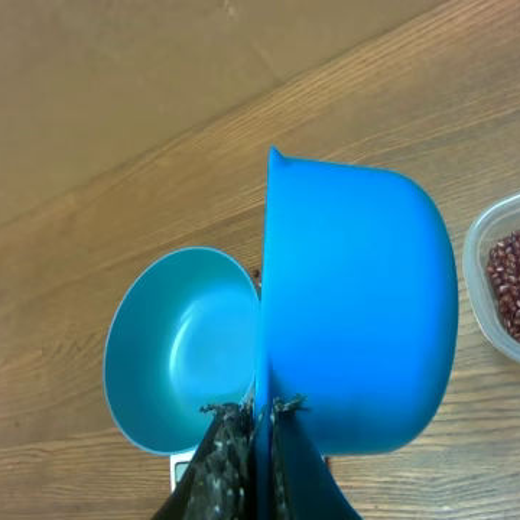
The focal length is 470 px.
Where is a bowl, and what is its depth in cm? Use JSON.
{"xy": [181, 340], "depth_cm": 45.2}
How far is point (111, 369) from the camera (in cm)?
41.1
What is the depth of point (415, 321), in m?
0.10
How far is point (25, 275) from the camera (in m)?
0.72
